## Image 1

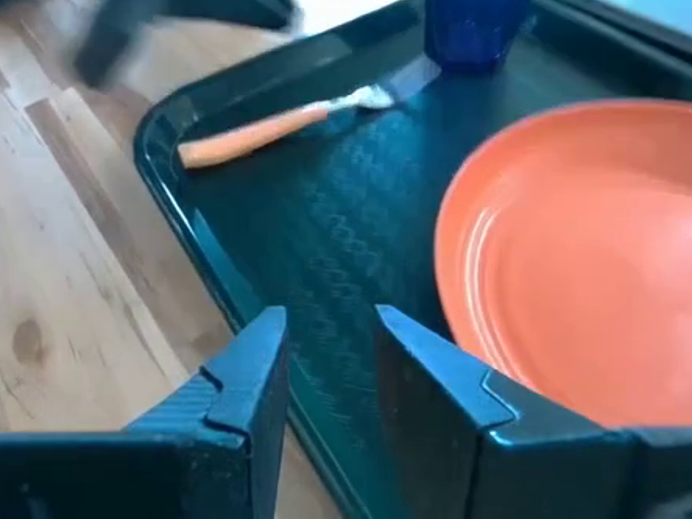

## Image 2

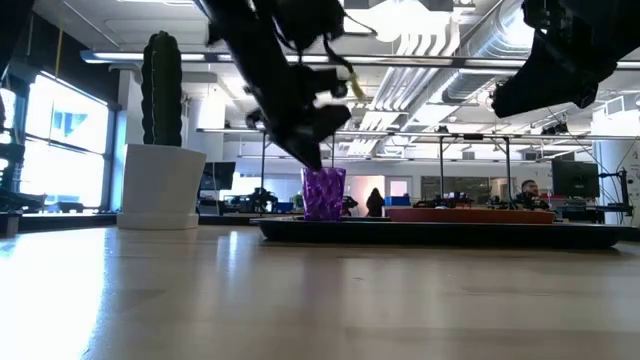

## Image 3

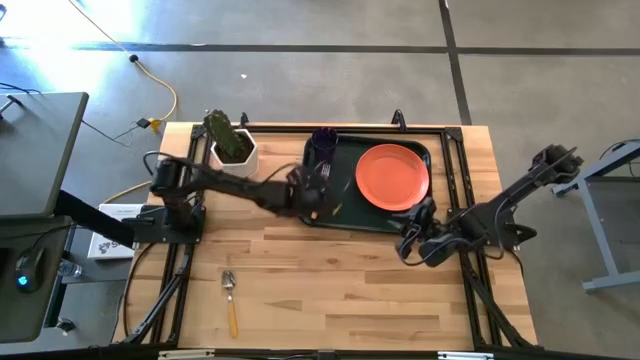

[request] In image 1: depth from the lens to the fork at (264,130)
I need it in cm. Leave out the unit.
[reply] 36
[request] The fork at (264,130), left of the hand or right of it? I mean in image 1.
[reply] left
